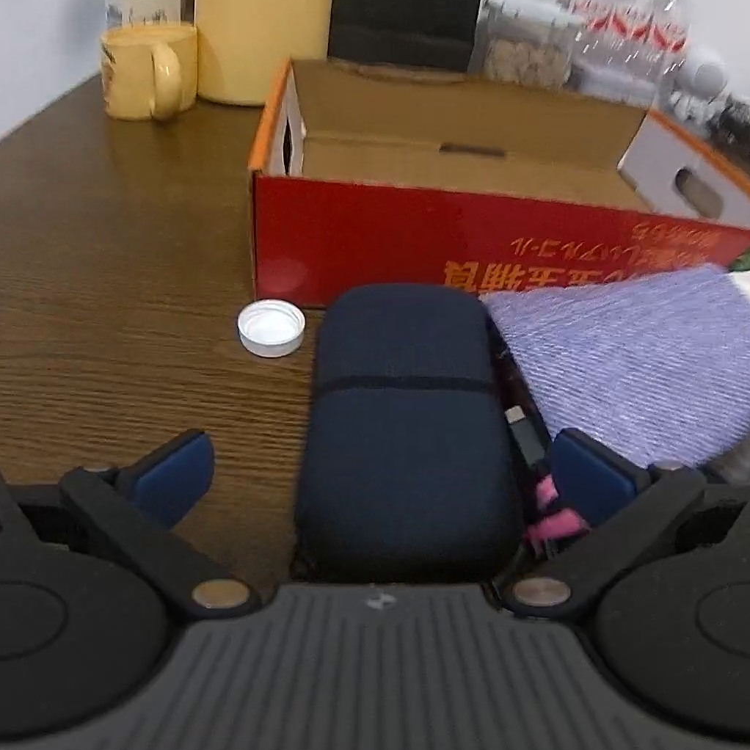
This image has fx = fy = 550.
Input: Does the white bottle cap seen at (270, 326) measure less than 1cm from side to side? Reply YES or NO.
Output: NO
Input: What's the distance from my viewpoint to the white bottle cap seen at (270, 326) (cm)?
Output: 23.8
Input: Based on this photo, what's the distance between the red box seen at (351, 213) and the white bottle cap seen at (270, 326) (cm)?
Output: 6.1
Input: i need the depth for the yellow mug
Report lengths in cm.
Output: 41.3
